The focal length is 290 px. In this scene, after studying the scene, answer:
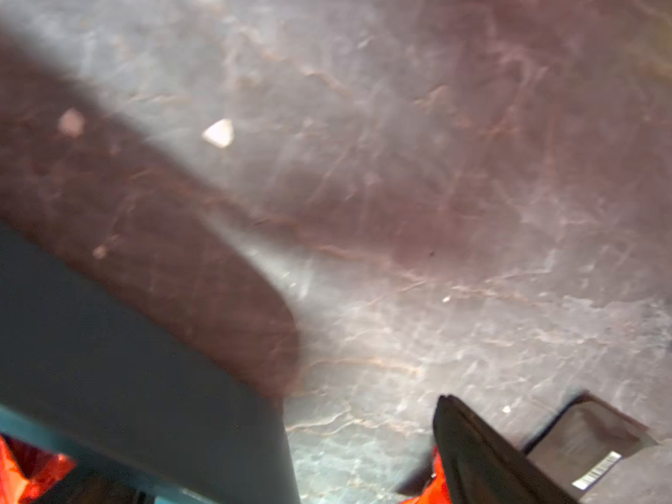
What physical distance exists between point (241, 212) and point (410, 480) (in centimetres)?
19.5

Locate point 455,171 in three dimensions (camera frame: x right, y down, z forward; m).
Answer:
(0.050, -0.032, 0.134)

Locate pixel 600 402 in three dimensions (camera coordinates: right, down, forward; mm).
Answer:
(172, 93, 221)

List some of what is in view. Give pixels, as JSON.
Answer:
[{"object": "box wall", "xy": [65, 332]}]

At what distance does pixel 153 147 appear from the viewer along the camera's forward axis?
0.098 meters

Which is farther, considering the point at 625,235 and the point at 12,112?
the point at 625,235

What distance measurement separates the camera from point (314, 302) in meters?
0.137

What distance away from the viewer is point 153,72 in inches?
3.58

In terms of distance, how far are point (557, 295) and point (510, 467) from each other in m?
0.131

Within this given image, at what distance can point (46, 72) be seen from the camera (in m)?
0.082

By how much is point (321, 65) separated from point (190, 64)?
45 millimetres

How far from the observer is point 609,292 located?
186 millimetres

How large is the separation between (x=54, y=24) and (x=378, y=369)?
0.183m

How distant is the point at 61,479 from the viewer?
0.056 metres

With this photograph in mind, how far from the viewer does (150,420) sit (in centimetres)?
7.9

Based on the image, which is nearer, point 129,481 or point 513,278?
point 129,481

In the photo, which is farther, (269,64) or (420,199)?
(420,199)

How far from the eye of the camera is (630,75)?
14.2cm
